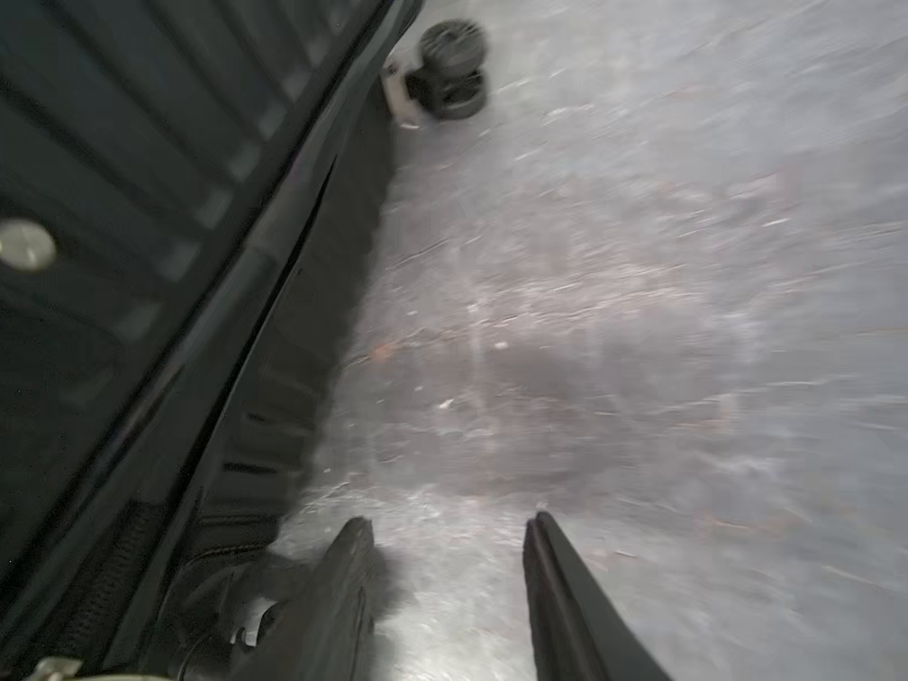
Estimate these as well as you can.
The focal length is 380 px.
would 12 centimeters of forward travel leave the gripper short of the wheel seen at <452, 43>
yes
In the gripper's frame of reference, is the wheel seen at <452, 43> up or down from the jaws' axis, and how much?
14.1 centimeters up
